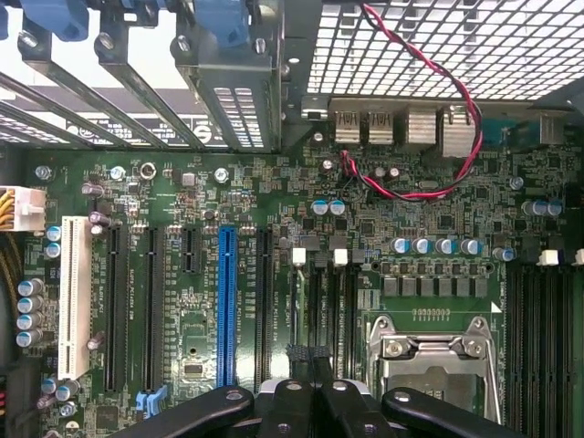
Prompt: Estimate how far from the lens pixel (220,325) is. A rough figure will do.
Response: 0.20 m

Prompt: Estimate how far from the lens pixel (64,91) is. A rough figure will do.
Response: 0.12 m

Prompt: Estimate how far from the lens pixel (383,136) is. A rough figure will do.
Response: 0.19 m

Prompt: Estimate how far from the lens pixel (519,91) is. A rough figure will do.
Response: 0.16 m

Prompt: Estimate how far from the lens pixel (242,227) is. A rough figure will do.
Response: 0.20 m

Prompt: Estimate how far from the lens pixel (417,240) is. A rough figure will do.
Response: 0.20 m

